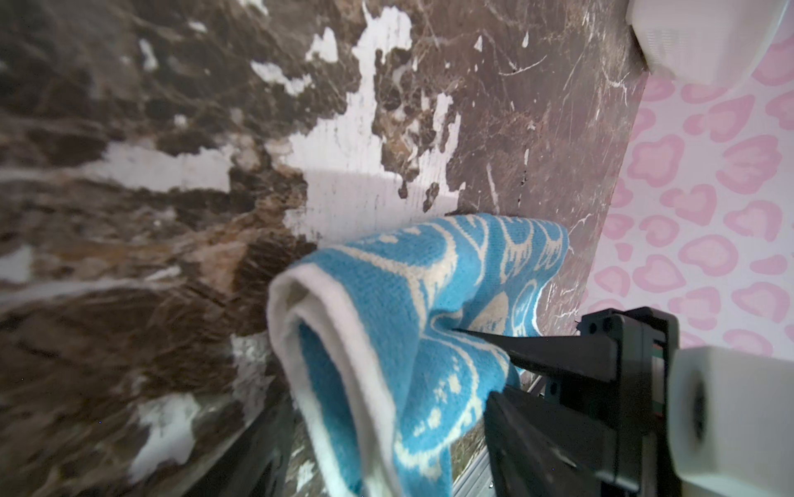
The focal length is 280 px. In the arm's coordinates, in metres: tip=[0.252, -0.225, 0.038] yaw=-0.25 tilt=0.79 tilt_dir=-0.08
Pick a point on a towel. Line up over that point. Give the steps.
Towel: pixel (393, 380)
Spot straight below the gripper: (383, 409)
Error right in the picture ≈ -0.004 m
Error up in the picture ≈ 0.021 m
Picture right, in the arm's axes = (cos(yaw), sin(yaw)) = (cos(-0.25), sin(-0.25)) = (0.969, -0.247)
Picture up, in the arm's axes = (-sin(yaw), cos(yaw)) = (0.247, 0.969)
Move = error right × picture right + error up × picture up = -0.004 × (0.969, -0.247) + 0.021 × (0.247, 0.969) = (0.001, 0.021) m
Target = tip + move = (0.252, -0.225) + (0.001, 0.021) = (0.253, -0.204) m
Distance to move = √(0.001² + 0.021²) = 0.021 m
Already lined up (within 0.02 m)? 0.021 ≥ 0.02, so no
